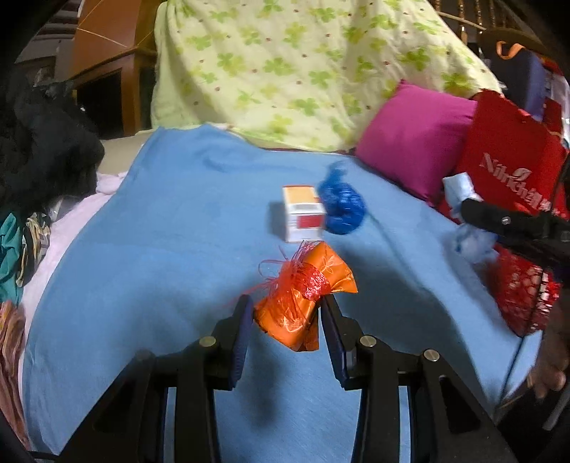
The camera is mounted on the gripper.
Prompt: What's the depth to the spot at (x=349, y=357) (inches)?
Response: It's 3 in away.

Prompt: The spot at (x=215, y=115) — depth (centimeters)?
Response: Roughly 72 cm from the viewpoint.

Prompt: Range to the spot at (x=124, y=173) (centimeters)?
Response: Looks like 45 cm.

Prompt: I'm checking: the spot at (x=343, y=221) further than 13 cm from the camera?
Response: yes

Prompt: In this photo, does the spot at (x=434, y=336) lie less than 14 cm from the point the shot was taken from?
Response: no

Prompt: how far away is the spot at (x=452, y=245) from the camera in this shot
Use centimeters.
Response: Roughly 33 cm from the viewpoint.

